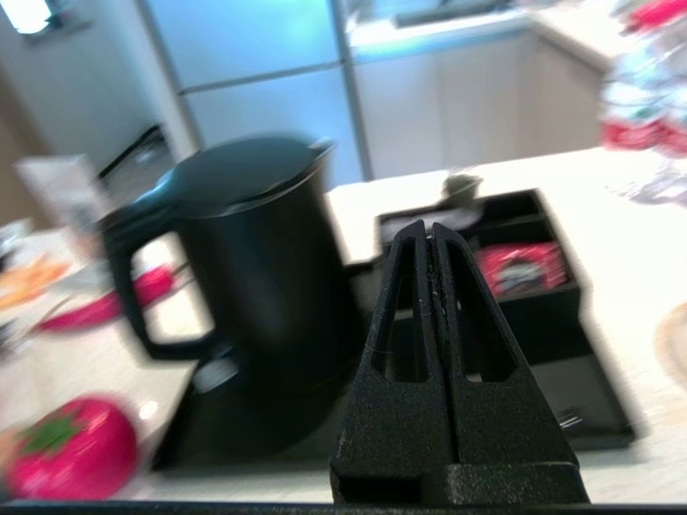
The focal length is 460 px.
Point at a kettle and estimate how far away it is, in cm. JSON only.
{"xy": [236, 199], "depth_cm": 30.2}
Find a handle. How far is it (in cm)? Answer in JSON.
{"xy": [138, 222], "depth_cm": 30.6}
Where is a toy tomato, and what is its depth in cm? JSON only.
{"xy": [74, 463], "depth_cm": 31.3}
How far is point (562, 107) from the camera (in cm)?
148.4
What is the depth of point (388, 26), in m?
1.760
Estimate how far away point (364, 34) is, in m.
1.719
